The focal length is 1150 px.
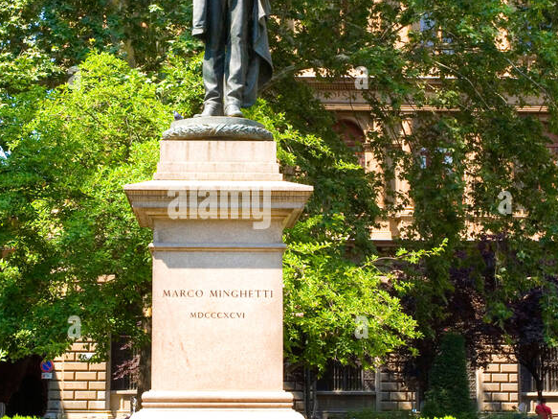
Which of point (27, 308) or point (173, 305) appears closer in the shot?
point (173, 305)

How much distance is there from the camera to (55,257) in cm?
2146

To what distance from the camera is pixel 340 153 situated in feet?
90.1

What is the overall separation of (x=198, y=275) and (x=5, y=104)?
1116cm

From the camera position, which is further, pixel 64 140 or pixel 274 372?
pixel 64 140

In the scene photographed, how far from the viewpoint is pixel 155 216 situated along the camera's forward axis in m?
12.9

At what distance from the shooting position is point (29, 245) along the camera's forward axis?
21678 millimetres

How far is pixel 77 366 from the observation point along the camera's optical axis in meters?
41.3

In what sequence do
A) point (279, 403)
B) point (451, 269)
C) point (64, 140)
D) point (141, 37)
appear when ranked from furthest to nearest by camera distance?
point (451, 269), point (141, 37), point (64, 140), point (279, 403)

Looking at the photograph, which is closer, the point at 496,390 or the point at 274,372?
the point at 274,372

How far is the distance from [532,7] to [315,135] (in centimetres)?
548

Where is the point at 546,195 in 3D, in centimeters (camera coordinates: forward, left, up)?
(2691, -613, 32)

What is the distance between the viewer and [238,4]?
13661 mm

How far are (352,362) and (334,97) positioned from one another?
1007 cm

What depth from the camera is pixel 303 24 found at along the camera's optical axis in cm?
2710

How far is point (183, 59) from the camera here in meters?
23.4

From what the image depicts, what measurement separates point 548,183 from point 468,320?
46.2 ft

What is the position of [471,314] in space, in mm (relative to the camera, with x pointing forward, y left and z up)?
(40050, -6615, -3603)

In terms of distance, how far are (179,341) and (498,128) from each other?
52.2ft

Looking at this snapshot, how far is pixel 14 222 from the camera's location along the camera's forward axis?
21849 millimetres

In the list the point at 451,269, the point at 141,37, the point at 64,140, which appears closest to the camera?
the point at 64,140

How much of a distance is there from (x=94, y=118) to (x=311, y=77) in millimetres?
17402

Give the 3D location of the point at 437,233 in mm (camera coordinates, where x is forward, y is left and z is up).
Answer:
(27951, -3807, -581)
